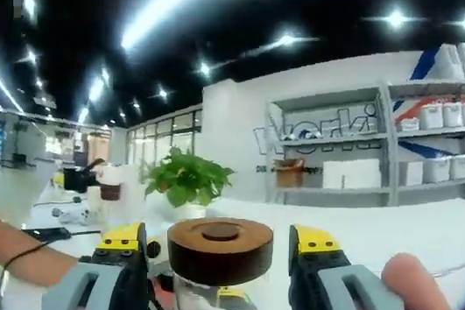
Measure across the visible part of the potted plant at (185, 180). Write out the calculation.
Actual size ≈ 26.8 cm
Edges: (161, 160), (211, 201)
Apparent size = sqrt((211 - 161)^2 + (201 - 160)^2) = 65 px
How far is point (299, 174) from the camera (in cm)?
207.7
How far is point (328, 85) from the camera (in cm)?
242.2
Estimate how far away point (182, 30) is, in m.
2.36
